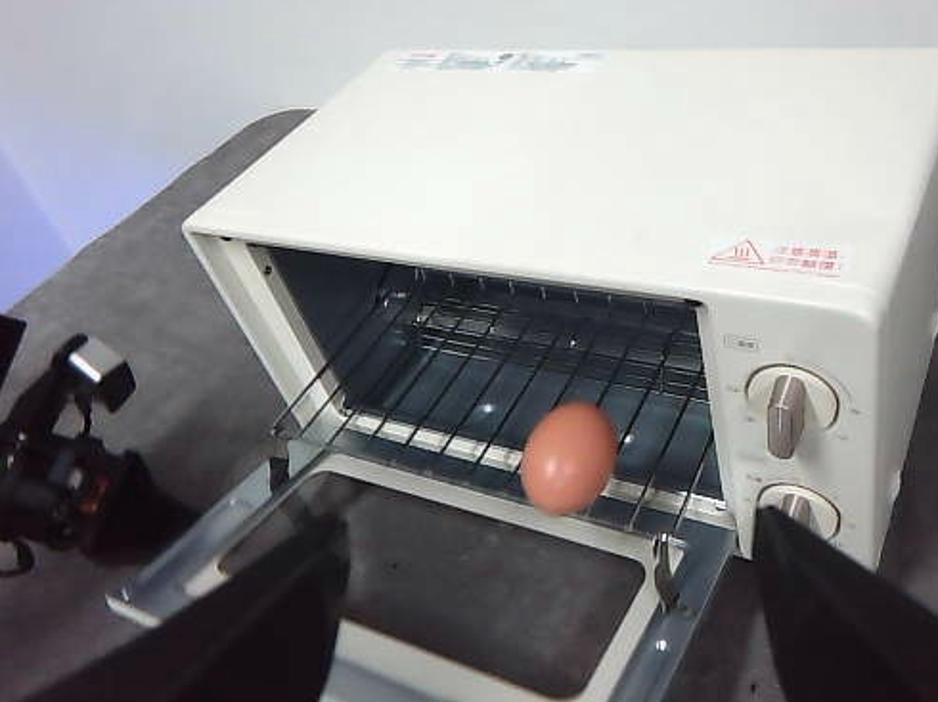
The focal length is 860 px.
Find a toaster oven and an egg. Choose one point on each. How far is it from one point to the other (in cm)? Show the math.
Toaster oven: at (690, 241), depth ≈ 35.4 cm
Egg: at (569, 446), depth ≈ 39.3 cm
Gap in the image plane ≈ 10.2 cm
Depth gap = 39.3 - 35.4 = 3.9 cm
Distance = √(gap in the image plane² + depth gap²) = √(10.2² + 3.9²) = 10.9 cm
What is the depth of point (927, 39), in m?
0.693
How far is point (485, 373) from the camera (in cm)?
61.3
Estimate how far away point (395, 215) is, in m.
0.421
